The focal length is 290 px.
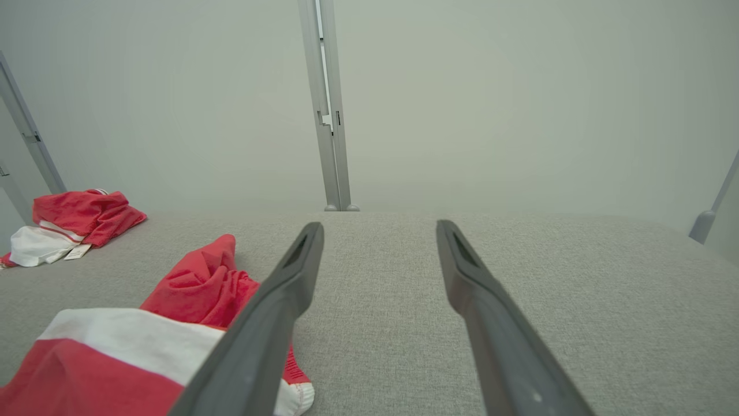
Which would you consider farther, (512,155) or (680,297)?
(512,155)

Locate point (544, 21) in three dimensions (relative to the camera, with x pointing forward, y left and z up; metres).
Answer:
(0.579, -0.368, 0.390)

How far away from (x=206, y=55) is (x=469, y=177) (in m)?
0.74

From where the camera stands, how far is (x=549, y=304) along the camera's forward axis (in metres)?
0.27

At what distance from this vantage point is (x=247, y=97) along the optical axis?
73.7 centimetres

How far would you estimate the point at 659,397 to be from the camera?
0.19 m

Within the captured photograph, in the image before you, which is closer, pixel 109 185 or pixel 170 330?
pixel 170 330

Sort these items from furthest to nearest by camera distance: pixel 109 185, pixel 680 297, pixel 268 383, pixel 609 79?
1. pixel 109 185
2. pixel 609 79
3. pixel 680 297
4. pixel 268 383

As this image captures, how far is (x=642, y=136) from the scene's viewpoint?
0.64 metres

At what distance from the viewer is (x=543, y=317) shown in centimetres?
26.0

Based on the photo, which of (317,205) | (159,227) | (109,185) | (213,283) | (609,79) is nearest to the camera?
(213,283)

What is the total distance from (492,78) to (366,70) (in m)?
0.29

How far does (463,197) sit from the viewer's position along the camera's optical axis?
0.77 metres

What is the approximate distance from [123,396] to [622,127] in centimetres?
92.2

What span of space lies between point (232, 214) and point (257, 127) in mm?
345

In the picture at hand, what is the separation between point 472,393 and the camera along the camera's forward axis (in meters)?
0.20

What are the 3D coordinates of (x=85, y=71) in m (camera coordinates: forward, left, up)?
(0.768, 0.807, 0.386)

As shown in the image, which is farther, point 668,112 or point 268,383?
point 668,112

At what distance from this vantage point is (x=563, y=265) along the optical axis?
0.33 m

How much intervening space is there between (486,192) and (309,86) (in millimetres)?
531

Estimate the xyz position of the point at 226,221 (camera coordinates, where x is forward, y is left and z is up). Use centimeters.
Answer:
(48.8, 24.6, -2.4)

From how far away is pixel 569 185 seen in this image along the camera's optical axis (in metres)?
0.71

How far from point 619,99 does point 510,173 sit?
277 mm
